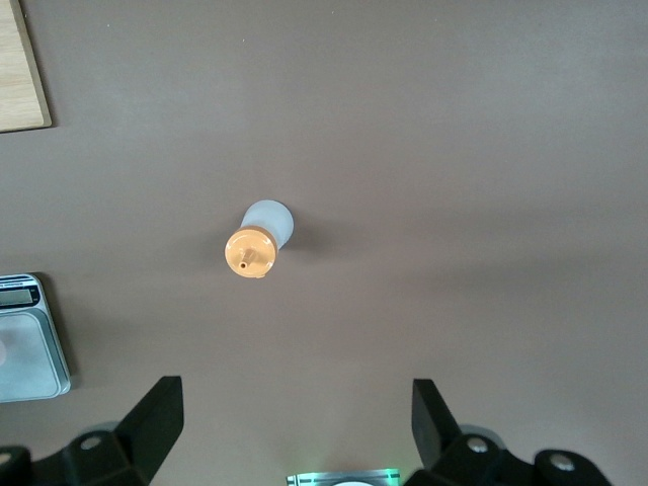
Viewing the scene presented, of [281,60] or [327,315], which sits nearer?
[281,60]

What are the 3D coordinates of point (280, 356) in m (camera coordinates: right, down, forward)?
(-0.072, 0.177, 0.616)

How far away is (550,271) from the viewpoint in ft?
1.882

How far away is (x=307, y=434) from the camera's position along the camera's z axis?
65.4 centimetres

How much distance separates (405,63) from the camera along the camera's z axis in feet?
1.657

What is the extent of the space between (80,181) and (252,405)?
0.430 m

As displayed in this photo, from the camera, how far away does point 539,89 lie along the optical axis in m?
0.510

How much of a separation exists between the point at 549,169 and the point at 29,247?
757 mm

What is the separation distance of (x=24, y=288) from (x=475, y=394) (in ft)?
2.330

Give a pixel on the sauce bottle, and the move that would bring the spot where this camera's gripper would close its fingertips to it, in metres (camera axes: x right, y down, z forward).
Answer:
(254, 243), offset (-0.064, -0.061, 0.244)

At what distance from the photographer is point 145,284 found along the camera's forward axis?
0.589 metres

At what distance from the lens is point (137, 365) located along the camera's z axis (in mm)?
624

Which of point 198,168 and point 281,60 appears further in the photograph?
point 198,168

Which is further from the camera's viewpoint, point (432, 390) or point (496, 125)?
point (496, 125)

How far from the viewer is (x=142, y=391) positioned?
637 mm

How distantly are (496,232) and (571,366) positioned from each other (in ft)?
0.850

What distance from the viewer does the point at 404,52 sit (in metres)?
0.502

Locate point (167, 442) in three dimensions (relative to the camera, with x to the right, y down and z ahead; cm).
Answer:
(-5.5, 6.8, 13.4)
